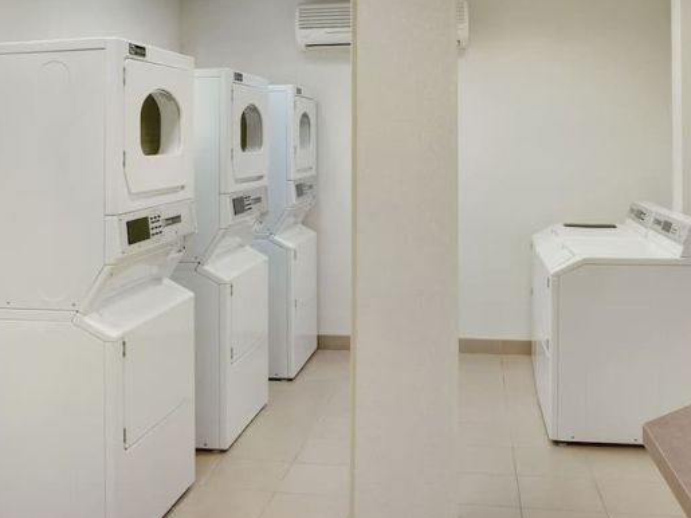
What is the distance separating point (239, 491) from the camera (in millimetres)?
3769

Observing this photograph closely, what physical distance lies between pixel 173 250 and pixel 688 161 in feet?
10.2

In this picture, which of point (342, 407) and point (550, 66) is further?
point (550, 66)

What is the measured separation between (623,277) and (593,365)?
448mm

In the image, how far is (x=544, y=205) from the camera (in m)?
6.17

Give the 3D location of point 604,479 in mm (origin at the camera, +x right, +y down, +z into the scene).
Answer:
(1146, 977, 3899)

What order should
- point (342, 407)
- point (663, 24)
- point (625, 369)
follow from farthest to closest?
point (663, 24), point (342, 407), point (625, 369)

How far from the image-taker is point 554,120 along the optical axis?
20.0 ft

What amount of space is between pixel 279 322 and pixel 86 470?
256 centimetres

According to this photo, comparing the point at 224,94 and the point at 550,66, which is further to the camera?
the point at 550,66

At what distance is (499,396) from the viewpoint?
207 inches

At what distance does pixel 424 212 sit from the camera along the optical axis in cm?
280

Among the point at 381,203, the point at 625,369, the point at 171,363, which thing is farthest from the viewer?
the point at 625,369

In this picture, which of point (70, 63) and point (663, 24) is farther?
point (663, 24)

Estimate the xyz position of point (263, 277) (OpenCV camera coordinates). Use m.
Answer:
(-0.45, 0.10, 4.84)

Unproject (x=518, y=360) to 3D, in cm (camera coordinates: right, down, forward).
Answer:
(121, 71, 618)

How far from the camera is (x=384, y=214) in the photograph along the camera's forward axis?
9.23 feet

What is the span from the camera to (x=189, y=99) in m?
3.66

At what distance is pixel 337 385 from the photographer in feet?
17.9

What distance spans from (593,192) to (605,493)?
2.84 metres

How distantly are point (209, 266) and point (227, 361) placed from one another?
47 centimetres

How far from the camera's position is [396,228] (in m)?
2.81

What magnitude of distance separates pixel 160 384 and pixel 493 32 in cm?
379
